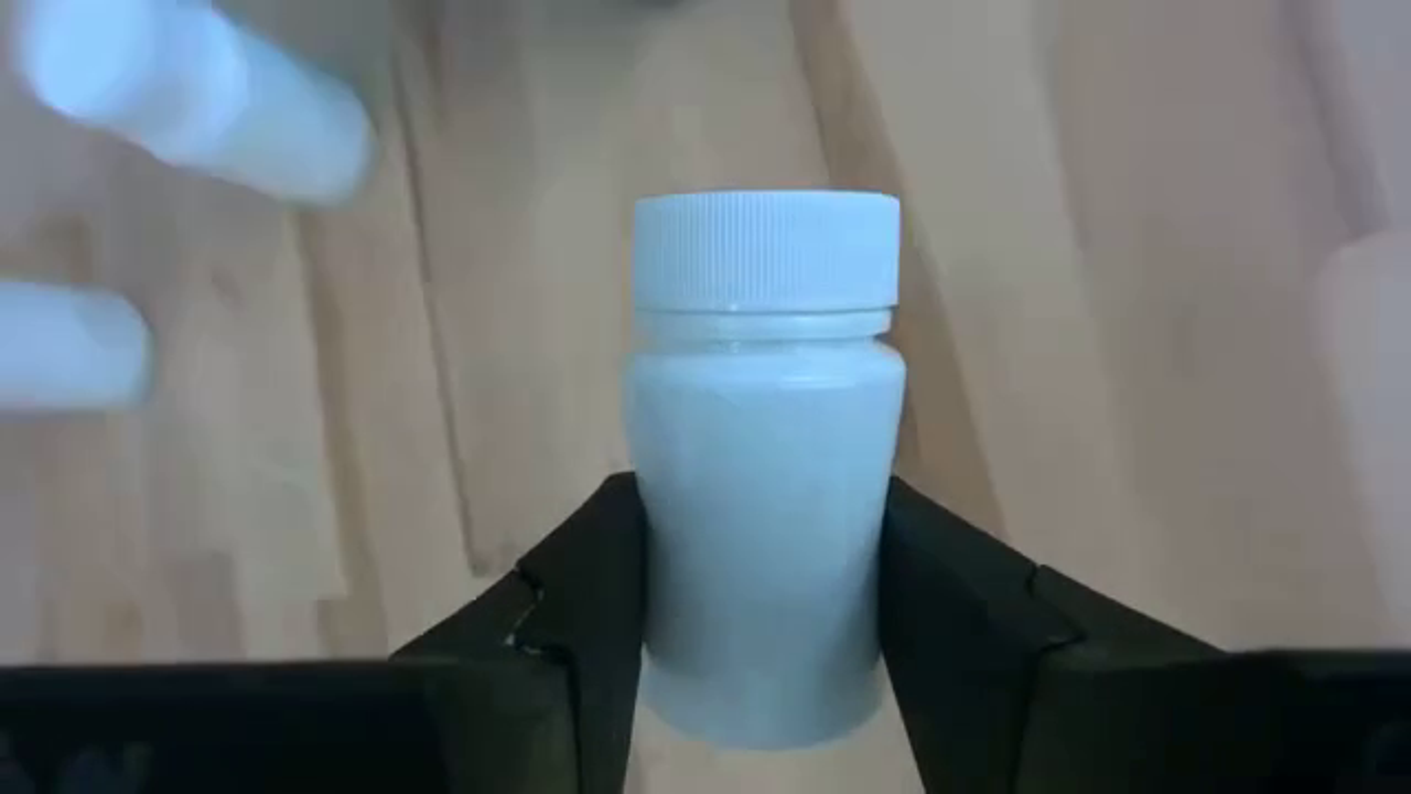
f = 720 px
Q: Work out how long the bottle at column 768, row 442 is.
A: It measures roughly 6.9 cm.
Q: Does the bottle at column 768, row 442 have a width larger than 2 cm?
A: yes
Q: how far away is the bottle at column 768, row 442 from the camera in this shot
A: I'd say 8.3 cm.
